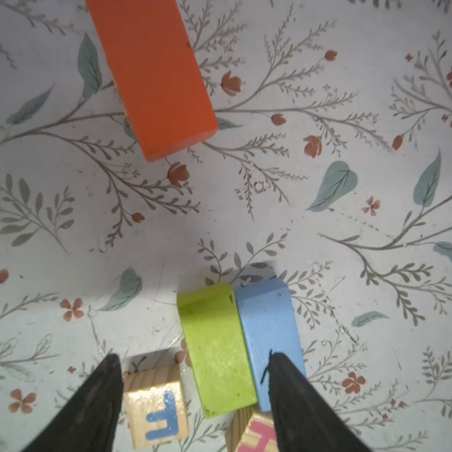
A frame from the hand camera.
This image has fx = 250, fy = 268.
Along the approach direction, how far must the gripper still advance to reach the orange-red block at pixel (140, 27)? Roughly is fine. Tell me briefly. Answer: About 5 cm along the axis.
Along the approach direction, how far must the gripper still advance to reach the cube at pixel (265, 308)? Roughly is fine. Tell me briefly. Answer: About 4 cm along the axis.
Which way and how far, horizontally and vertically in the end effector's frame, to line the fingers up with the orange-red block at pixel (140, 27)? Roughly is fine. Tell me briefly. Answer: Go 2 cm left and 10 cm up.
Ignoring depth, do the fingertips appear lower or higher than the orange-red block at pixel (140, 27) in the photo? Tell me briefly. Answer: The fingertips are lower in the photo.
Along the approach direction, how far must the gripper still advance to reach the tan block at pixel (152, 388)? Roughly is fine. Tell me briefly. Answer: About 2 cm along the axis.
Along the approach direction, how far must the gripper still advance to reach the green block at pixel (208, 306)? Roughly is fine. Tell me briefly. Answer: About 4 cm along the axis.
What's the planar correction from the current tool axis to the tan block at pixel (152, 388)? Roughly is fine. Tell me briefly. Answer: Move the gripper 2 cm left and 4 cm down.
